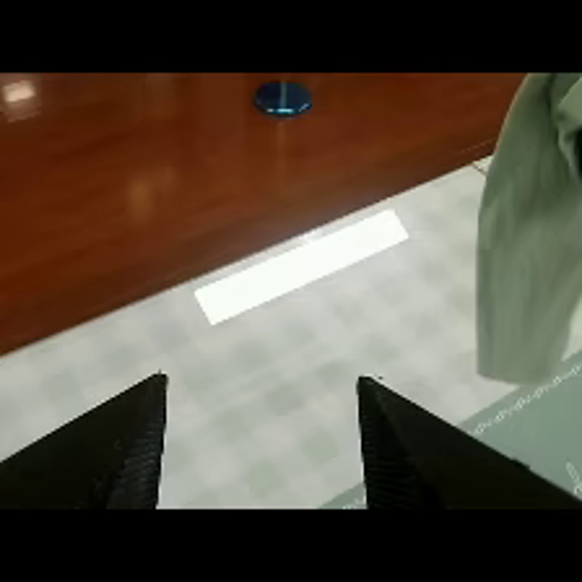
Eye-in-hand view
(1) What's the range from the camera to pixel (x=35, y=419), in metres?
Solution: 0.737 metres.
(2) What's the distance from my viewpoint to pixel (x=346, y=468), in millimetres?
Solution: 720 millimetres.
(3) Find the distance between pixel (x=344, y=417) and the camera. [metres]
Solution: 0.760 metres.
